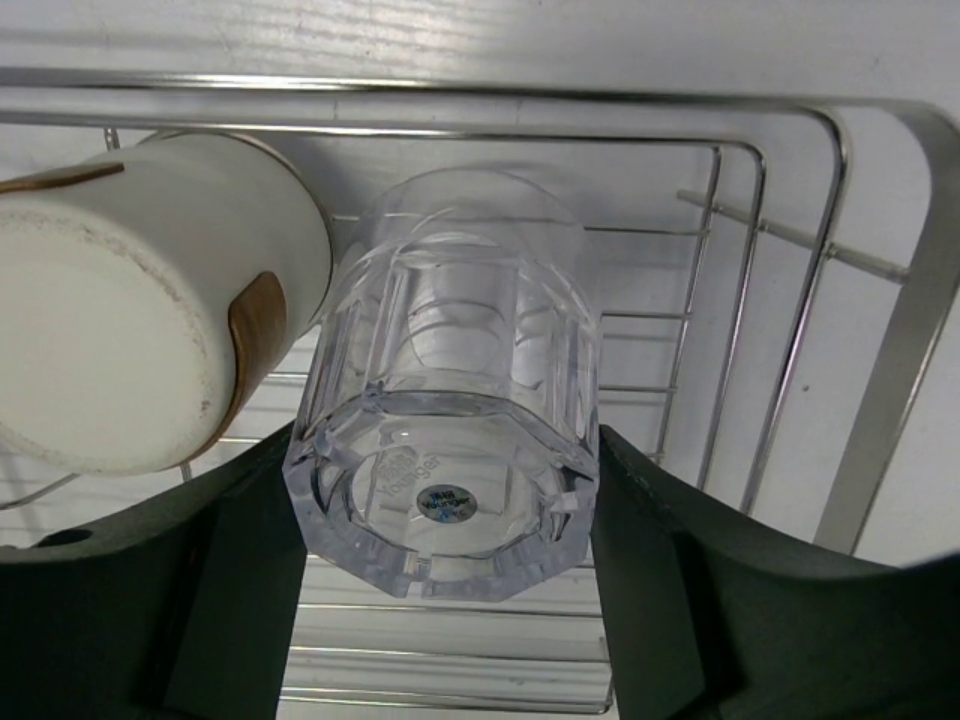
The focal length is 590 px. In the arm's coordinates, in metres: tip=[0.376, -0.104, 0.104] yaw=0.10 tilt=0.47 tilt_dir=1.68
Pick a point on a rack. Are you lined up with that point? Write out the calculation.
Rack: pixel (81, 90)
Where the gripper would land: (454, 433)
Error right in the picture ≈ -0.135 m
Error up in the picture ≈ 0.082 m
Picture right, in the arm's axes = (cos(yaw), sin(yaw)) = (cos(0.10), sin(0.10)) = (0.995, 0.100)
Picture up, in the arm's axes = (-sin(yaw), cos(yaw)) = (-0.100, 0.995)
Move = error right · picture right + error up · picture up = -0.135 · (0.995, 0.100) + 0.082 · (-0.100, 0.995) = (-0.143, 0.068) m
Goal = tip + move = (0.376, -0.104) + (-0.143, 0.068) = (0.233, -0.036) m
Length of the move = √((-0.143)² + 0.068²) = 0.158 m
Lined up (within 0.02 m)? 0.158 ≥ 0.02, so no
